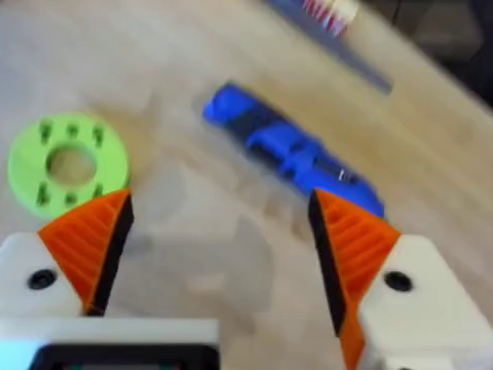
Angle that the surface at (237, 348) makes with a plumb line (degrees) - 90°
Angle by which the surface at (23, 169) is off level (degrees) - 7°
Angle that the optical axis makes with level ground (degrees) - 62°
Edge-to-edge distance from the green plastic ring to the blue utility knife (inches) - 3.2 in
